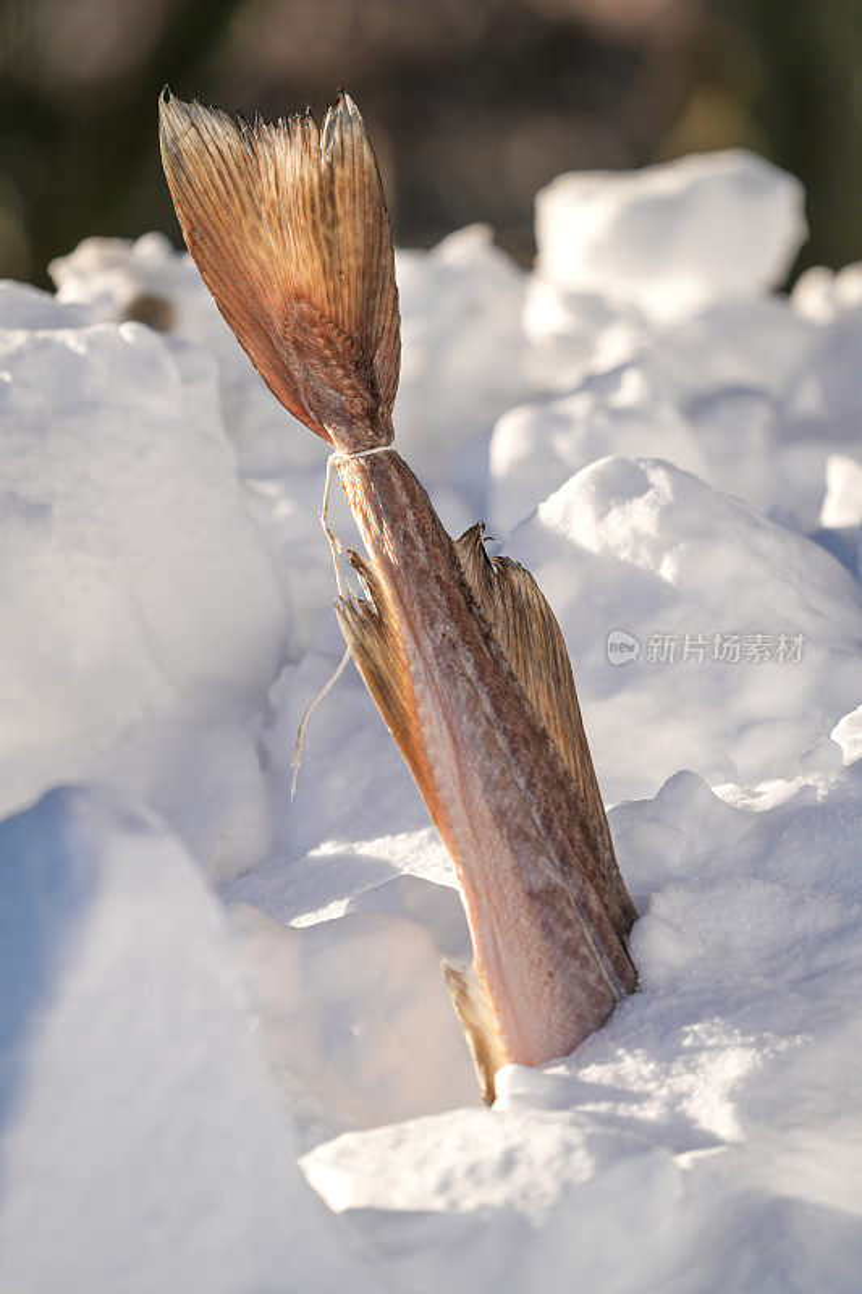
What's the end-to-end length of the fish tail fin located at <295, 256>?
From one end to the other, the fish tail fin located at <295, 256> is roughly 11.7 centimetres.

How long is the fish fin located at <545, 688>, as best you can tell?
The longest side of the fish fin located at <545, 688> is approximately 12.5 centimetres.

